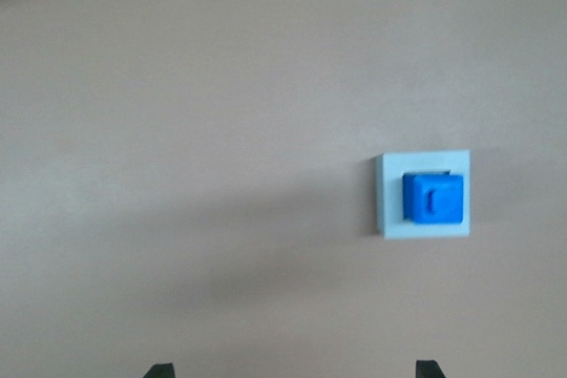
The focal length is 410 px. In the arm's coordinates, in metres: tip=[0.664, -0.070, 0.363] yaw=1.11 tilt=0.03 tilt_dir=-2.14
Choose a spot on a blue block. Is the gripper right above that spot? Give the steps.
Blue block: pixel (431, 193)
Going straight down, the gripper lands at: (328, 226)
Error right in the image ≈ 0.100 m
Error up in the image ≈ 0.048 m
Image right, in the arm's axes = (cos(yaw), sin(yaw)) = (cos(1.11), sin(1.11)) = (0.445, 0.896)
Image up, in the arm's axes = (-sin(yaw), cos(yaw)) = (-0.896, 0.445)
Move = error right * image right + error up * image up = 0.100 * (0.445, 0.896) + 0.048 * (-0.896, 0.445) = (0.001, 0.111) m
New position = tip + move = (0.664, -0.070) + (0.001, 0.111) = (0.665, 0.041) m
Distance to move = sqrt(0.001^2 + 0.111^2) = 0.111 m
Lined up (within 0.02 m)? 0.111 >= 0.02, so no
